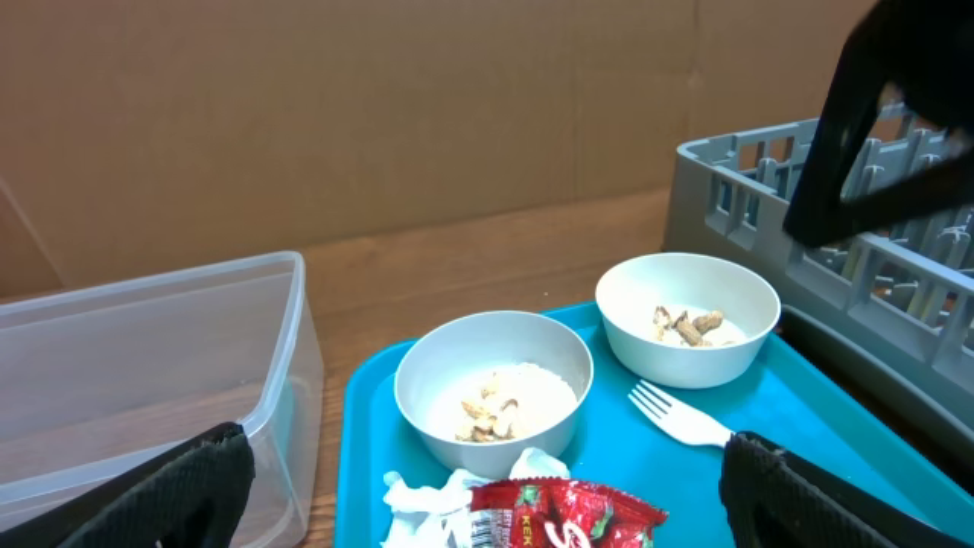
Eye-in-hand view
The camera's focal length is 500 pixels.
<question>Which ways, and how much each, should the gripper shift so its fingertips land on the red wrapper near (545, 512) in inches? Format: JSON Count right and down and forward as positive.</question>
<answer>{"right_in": 0.9, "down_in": 3.7, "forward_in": 2.4}</answer>
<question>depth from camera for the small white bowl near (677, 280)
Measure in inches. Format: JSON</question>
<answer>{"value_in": 15.6}</answer>
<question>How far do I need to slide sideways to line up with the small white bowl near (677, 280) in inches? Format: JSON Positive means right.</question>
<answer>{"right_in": 6.0}</answer>
